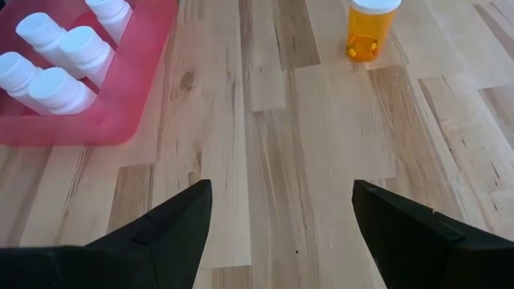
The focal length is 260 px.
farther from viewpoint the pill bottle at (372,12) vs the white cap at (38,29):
white cap
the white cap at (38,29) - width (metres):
0.04
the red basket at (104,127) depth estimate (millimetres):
247
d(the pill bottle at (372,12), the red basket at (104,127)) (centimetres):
27
